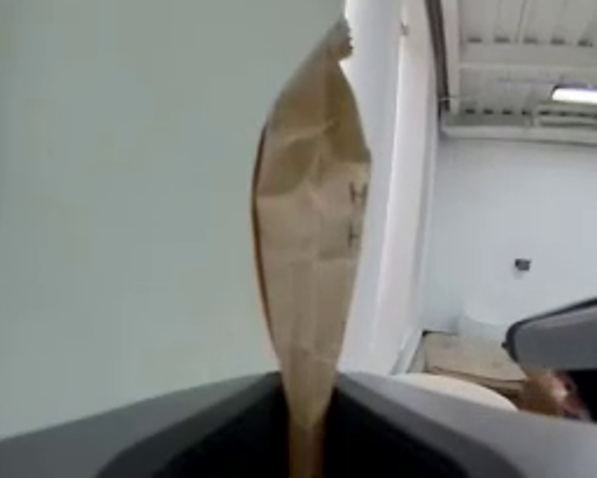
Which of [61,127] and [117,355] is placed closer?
[61,127]

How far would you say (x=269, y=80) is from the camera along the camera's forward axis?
75.3cm

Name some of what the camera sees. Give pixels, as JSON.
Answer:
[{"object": "brown paper-wrapped toothbrush", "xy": [313, 197]}]

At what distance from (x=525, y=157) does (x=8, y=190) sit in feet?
15.829

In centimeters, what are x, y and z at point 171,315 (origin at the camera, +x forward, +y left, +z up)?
(55.1, 20.6, -12.8)

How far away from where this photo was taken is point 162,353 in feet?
1.760

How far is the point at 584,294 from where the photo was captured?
140.18 inches

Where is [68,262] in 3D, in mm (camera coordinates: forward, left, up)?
(365, 266, -31)

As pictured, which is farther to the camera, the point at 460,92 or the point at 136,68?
the point at 460,92

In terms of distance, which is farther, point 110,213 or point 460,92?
point 460,92

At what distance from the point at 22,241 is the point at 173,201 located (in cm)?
24.5

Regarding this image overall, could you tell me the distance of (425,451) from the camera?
0.068 metres

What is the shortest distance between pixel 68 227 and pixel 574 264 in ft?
15.923

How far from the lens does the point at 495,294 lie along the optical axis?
396.2cm

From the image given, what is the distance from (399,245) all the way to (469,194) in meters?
2.595

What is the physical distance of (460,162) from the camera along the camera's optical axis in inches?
163.49

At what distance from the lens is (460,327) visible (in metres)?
3.870

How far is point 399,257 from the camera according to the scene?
2088 millimetres
